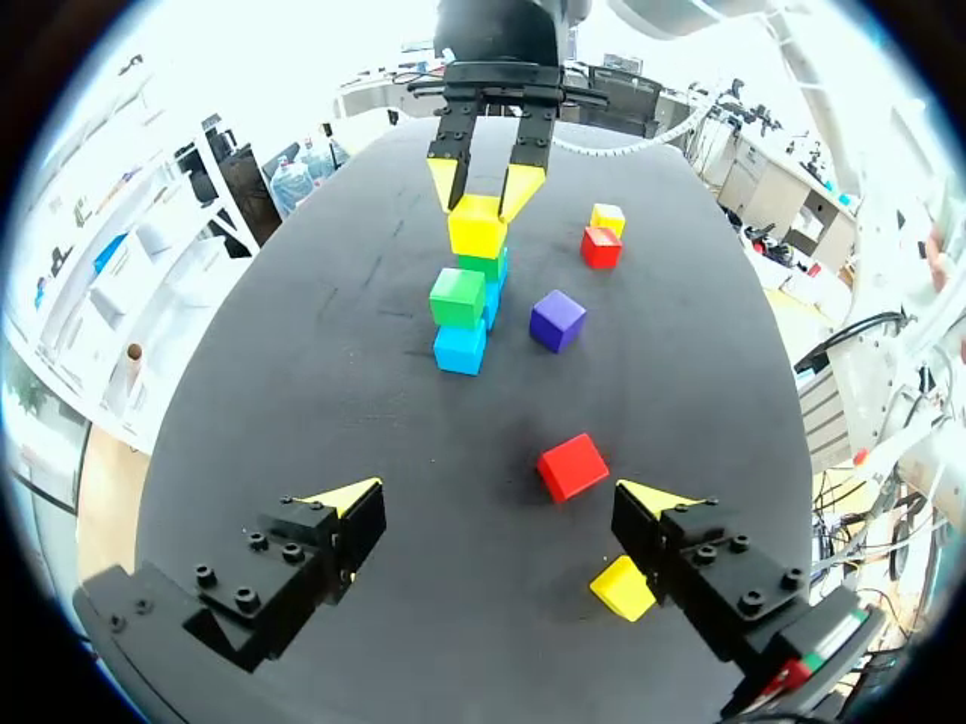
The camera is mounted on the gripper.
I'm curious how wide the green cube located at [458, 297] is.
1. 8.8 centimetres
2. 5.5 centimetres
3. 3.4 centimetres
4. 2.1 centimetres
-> 3.
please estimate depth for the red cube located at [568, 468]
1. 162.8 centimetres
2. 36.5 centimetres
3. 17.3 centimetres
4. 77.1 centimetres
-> 3.
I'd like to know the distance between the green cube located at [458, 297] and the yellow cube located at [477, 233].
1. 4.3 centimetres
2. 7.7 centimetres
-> 1.
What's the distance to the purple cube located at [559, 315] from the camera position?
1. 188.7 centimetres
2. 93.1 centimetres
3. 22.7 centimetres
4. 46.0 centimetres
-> 3.
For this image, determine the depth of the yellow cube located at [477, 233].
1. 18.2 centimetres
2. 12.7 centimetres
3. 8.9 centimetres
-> 1.
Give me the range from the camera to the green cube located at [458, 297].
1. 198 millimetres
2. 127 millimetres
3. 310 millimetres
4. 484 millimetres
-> 1.
